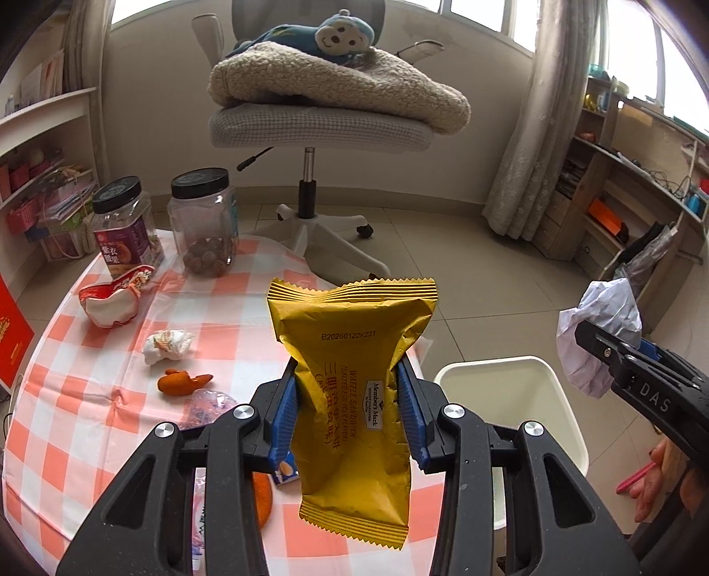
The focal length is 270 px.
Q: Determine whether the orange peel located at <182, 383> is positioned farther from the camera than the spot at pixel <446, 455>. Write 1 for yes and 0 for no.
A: 1
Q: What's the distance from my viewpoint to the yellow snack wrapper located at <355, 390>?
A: 114mm
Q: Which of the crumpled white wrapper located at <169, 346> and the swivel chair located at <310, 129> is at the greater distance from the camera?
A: The swivel chair
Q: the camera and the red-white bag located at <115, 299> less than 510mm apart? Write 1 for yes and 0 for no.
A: 1
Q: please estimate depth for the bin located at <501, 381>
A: 363mm
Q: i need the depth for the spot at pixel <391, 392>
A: 108mm
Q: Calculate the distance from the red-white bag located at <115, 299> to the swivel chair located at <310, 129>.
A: 401mm
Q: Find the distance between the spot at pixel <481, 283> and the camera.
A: 958mm
